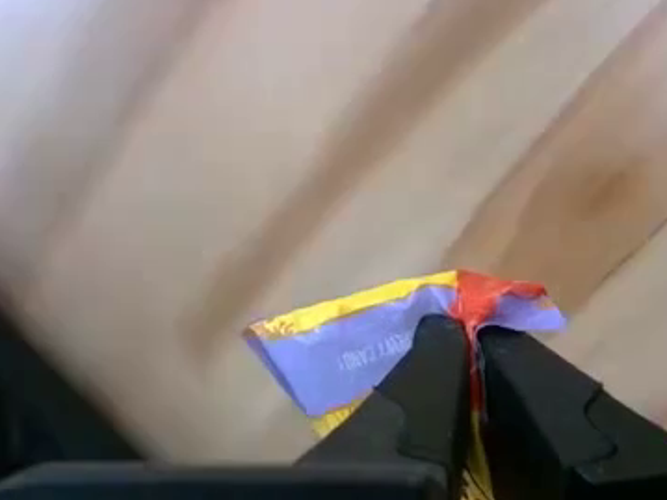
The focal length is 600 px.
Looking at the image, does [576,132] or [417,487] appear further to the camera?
[576,132]

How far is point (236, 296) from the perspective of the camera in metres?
0.21

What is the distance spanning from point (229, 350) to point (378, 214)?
2.92 inches

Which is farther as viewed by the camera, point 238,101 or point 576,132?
point 238,101

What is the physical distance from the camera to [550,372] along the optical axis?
77 mm

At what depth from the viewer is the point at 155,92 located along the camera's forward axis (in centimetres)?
19.8

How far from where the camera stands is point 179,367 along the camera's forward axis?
0.22 m

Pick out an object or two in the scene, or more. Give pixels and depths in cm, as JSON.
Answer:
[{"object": "yellow square packet", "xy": [374, 350], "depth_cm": 11.0}]

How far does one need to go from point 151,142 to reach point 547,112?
4.94 inches

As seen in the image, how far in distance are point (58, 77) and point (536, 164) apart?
0.520ft

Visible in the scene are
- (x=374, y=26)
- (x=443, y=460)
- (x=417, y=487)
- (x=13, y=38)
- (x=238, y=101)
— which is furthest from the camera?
(x=13, y=38)

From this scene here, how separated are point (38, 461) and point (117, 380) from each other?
0.04 m

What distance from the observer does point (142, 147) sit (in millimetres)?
206

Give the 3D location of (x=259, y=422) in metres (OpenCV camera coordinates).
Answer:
(-0.025, 0.060, 0.217)

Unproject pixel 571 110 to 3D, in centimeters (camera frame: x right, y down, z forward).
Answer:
(6.3, -3.7, 15.1)

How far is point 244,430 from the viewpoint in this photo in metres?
0.22

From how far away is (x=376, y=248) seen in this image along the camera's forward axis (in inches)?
7.19

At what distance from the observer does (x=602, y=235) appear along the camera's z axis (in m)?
0.15
